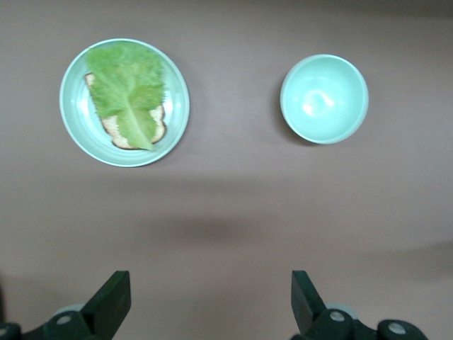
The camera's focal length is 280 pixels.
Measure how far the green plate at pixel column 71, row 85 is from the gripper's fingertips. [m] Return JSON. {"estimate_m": 0.408}
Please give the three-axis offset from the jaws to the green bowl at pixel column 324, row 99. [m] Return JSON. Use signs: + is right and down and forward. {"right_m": 0.172, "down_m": -0.160, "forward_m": 0.314}
